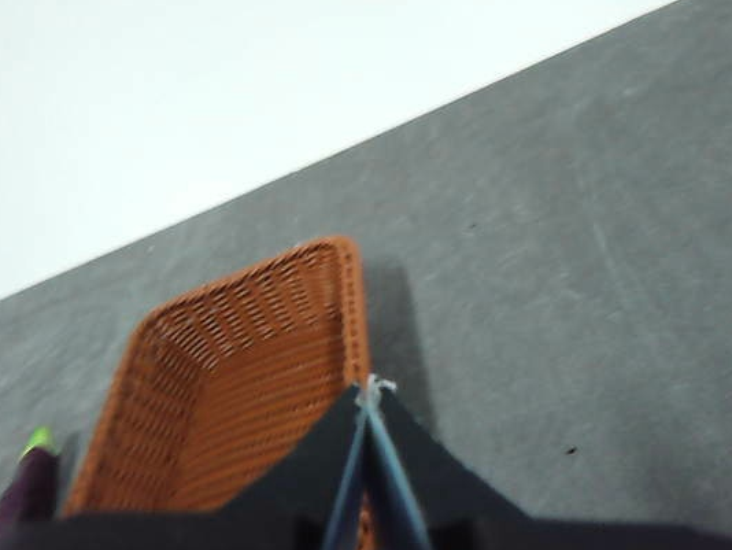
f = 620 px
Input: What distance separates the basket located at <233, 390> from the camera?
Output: 459 millimeters
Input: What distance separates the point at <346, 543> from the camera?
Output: 97 millimeters
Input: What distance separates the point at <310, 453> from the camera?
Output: 95 millimeters
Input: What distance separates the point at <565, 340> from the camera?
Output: 383 millimeters
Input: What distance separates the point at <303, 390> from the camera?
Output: 429 millimeters
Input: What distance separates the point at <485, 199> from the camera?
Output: 545 millimeters
